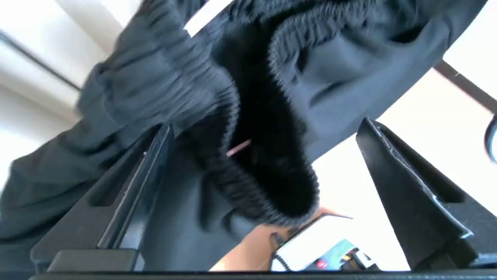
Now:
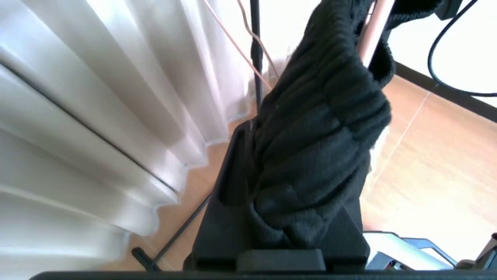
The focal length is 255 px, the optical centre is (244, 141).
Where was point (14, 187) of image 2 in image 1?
out of view
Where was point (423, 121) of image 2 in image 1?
[431, 111]
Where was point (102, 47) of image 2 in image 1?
out of view
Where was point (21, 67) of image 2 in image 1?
out of view
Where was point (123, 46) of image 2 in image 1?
out of view
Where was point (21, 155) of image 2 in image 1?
out of view
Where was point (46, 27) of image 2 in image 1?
out of view
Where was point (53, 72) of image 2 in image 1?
out of view
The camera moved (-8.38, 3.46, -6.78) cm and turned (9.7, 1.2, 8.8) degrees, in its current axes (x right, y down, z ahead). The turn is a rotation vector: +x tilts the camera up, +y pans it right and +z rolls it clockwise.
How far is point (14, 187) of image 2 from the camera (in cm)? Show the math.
Match in image 1: out of view, so can't triangulate
Estimated depth ≈ 60.8 cm
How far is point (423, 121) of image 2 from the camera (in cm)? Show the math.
Match in image 1: (431, 111)
Lens distortion: small
With the camera's turn undone = (431, 111) rotated by (-9.7, -1.2, -8.8) degrees = (417, 127)
Shift in x = 417 - 423 = -6 px, too small to triangulate
Estimated depth ≈ 146.1 cm
